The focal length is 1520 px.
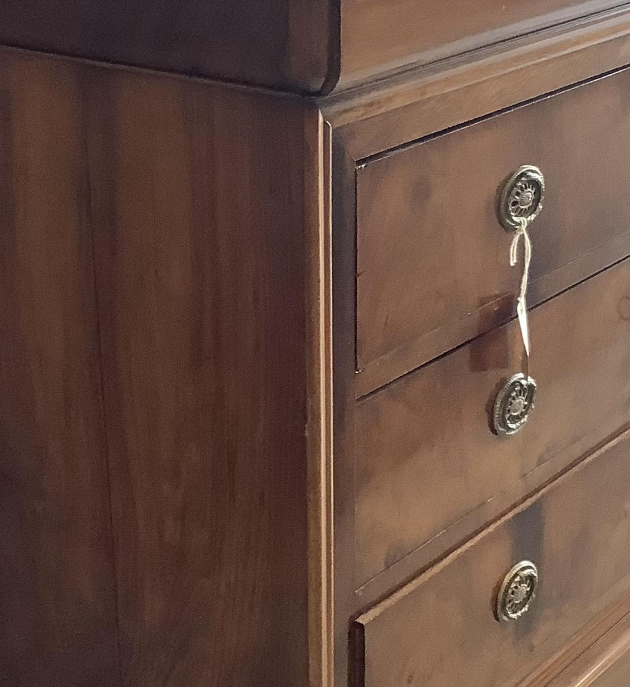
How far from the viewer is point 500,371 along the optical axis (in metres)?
1.25

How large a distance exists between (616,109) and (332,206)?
408 millimetres

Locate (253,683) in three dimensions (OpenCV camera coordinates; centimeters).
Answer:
(-5, 26, 116)

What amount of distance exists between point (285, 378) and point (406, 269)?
5.0 inches

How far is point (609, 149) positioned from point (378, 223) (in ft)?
1.13

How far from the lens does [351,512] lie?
1.12 metres

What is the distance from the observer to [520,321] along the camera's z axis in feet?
4.04

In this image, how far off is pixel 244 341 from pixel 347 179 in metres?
0.13

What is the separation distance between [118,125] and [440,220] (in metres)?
0.24

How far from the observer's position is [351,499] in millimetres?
1113

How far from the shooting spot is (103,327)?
115cm

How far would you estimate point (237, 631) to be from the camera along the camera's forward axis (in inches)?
45.5

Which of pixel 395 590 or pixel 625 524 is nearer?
pixel 395 590

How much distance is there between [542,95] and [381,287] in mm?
246

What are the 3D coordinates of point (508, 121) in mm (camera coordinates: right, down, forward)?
(148, -169, 1191)

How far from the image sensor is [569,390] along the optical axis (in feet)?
4.47

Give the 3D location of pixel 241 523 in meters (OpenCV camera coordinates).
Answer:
(-0.05, 0.13, 1.12)

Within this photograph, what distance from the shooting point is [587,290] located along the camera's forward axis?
1352 mm

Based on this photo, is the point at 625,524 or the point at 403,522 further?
the point at 625,524

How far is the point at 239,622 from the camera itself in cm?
115

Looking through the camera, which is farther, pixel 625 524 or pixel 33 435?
pixel 625 524
